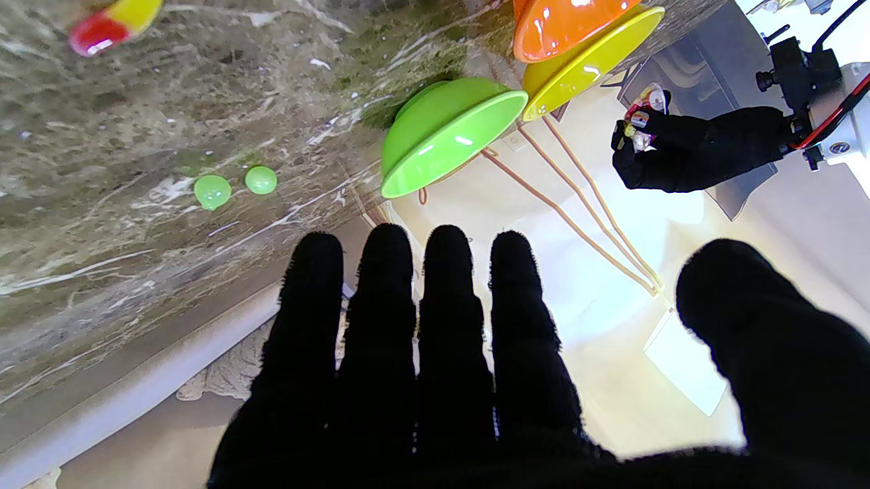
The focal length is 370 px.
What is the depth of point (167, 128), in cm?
17.2
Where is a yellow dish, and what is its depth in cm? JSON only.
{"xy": [548, 73], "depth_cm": 31.8}
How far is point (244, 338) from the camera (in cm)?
49.8
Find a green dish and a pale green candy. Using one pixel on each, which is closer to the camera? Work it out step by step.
Green dish: at (454, 117), depth ≈ 25.8 cm
Pale green candy: at (213, 191), depth ≈ 22.5 cm
Depths: 22.5 < 25.8
Answer: pale green candy
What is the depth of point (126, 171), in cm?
18.2
